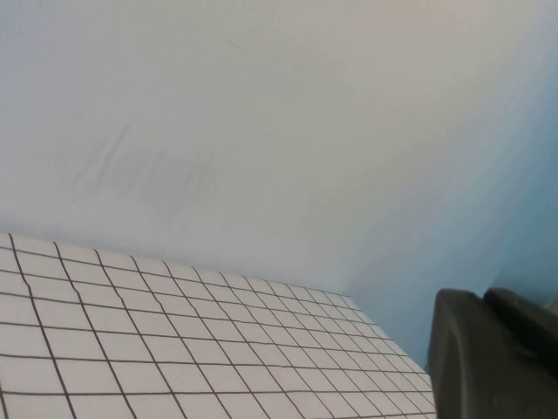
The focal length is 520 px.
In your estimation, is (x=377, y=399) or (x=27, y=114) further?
(x=377, y=399)

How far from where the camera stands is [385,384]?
27.54 inches

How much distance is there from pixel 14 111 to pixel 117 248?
201 mm

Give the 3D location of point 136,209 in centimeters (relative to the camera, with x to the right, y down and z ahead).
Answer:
(-16.7, -0.9, 63.5)

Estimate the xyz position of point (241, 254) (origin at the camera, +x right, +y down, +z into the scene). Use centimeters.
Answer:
(-4.9, 5.4, 75.3)

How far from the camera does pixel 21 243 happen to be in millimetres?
571

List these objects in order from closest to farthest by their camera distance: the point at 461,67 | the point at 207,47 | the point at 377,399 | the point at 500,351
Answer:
the point at 500,351
the point at 207,47
the point at 377,399
the point at 461,67

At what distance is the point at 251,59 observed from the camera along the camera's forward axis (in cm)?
62.5

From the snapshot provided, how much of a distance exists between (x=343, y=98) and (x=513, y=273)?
0.636 meters

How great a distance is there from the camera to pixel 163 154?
24.41 inches

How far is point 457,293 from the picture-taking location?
10.9cm

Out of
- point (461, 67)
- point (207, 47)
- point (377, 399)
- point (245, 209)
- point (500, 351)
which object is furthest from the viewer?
point (461, 67)

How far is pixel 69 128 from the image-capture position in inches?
21.85

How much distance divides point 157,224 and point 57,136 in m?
0.162

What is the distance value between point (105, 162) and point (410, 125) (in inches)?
17.90

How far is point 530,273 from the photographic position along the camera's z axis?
1.147m

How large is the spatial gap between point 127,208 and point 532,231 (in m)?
0.835

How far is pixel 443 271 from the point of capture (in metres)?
1.006

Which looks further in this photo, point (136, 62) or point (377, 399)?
point (377, 399)

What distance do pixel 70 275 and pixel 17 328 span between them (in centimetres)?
12.1

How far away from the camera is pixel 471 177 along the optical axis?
0.925 m

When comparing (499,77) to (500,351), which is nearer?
(500,351)

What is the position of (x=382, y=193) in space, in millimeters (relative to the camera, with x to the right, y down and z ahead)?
(171, -37, 842)
